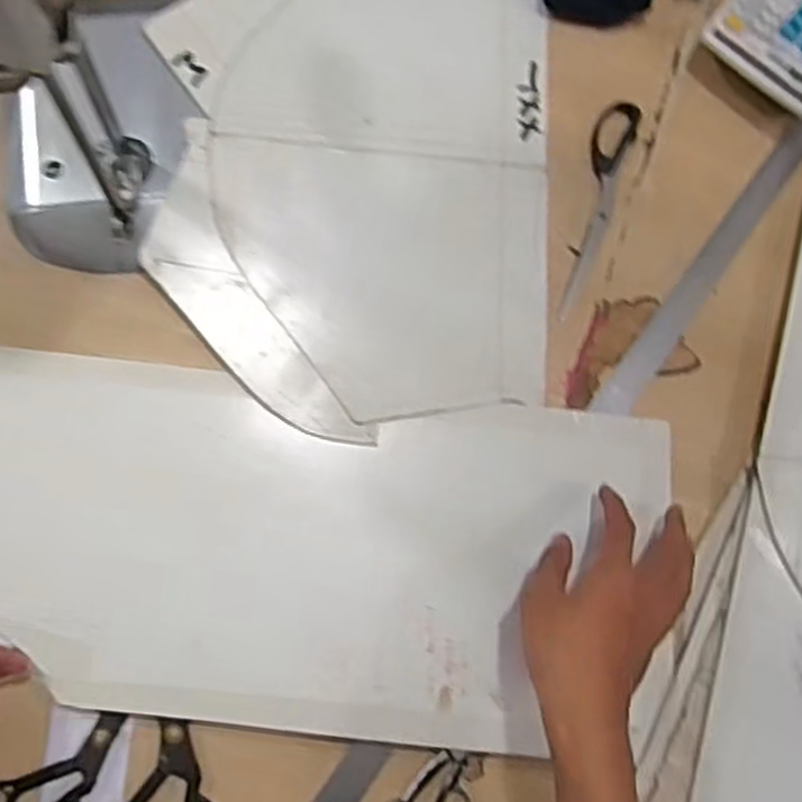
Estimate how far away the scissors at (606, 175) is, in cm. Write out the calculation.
Opposite edges: (628, 101), (557, 322)
Real size across the line of sight ≈ 19.7 cm
Size in pixels = √((628 − 557)² + (322 − 101)²) = 232 px
Focal length ≈ 820 px
Depth = focal length × real size ÷ size in pixels = 820 × 19.7 ÷ 232 = 69.6 cm
